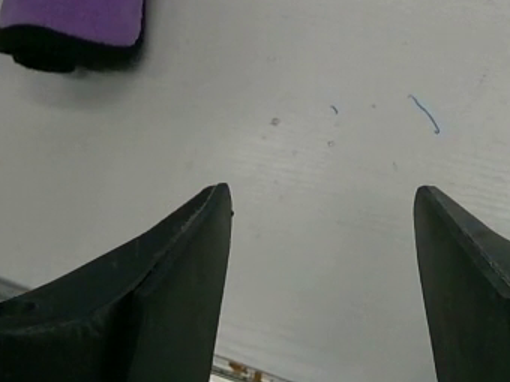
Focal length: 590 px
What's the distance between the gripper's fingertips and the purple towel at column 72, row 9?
approximately 20.3cm

